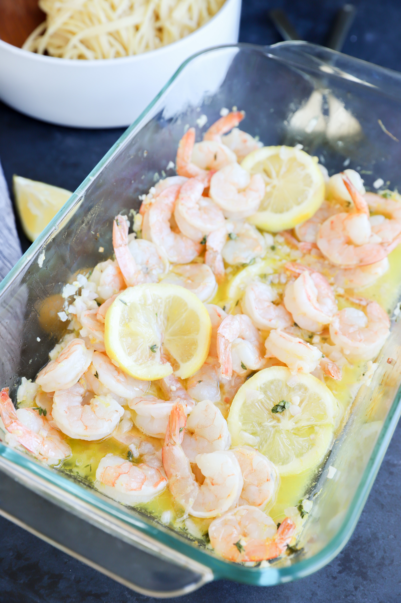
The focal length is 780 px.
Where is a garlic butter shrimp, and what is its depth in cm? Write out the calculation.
Position in the image: (208, 465)
Edge pixels: (169, 418), (225, 510)
Apparent size = sqrt((225 - 169)^2 + (510 - 418)^2) = 108 px
Actual size ≈ 5.8 cm
Distance = focal length * actual size / apparent size = 780 * 5.8 / 108 = 41.9 cm
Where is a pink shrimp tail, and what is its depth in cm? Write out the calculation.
Position in the image: (176, 424)
Edge pixels: (172, 445), (179, 398)
Apparent size = sqrt((179 - 172)^2 + (445 - 398)^2) = 48 px
Actual size ≈ 2.5 cm
Distance = focal length * actual size / apparent size = 780 * 2.5 / 48 = 40.6 cm
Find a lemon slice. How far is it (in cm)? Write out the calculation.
Position in the image: (284, 426)
Edge pixels: (237, 394), (331, 441)
Apparent size = sqrt((331 - 237)^2 + (441 - 394)^2) = 105 px
Actual size ≈ 6.1 cm
Distance = focal length * actual size / apparent size = 780 * 6.1 / 105 = 45.3 cm
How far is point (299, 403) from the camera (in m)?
0.46
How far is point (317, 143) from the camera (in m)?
0.57
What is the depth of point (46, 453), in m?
0.43
